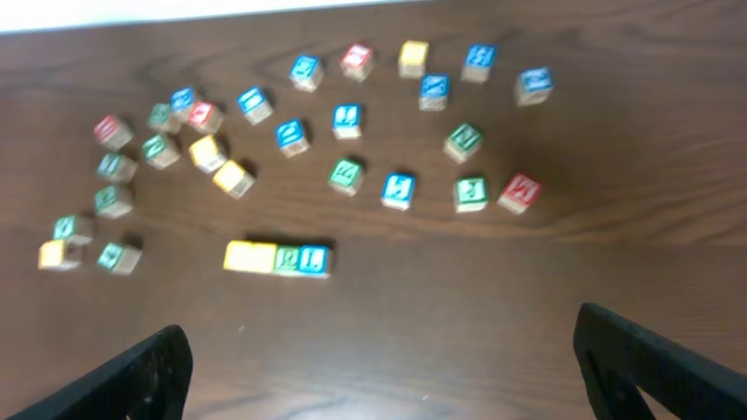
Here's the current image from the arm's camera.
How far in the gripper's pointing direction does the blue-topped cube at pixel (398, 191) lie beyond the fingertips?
~0.330 m.
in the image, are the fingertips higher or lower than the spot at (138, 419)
Higher.
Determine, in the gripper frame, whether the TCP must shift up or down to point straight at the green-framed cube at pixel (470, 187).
Down.
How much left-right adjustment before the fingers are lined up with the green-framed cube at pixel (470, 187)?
0.110 m right.
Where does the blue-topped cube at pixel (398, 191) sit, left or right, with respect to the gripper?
Right.
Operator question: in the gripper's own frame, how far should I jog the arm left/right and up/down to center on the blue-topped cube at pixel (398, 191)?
0.030 m right / 0.092 m down.
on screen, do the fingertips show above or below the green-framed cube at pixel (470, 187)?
Below.
